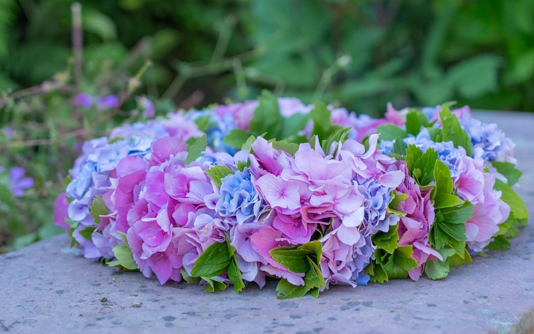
The twig at <77, 44> or the blue hydrangea flower at <99, 172>: which one is nearer the camera? Tell me briefly.
Closer: the blue hydrangea flower

Report the depth value at point <533, 277>. [metres] Tell me briefly.
Looks like 0.656 m.

Who is nearer to the camera, the green leaf at <266, 117> or the floral garland? Answer in a sentence.
That's the floral garland.

depth from camera for the magenta flower at <416, 222>
[metres] Tell me briefly.
Depth: 0.647 m.

Compute the depth of point <140, 277> in camera coordinates. [metres] Tell me briefly.
Approximately 0.682 m.

Measure how far the floral garland at <294, 194> and the blue hydrangea flower at <99, 172> are from each other. [metres] Tell me briefly.
Around 0.179 m.

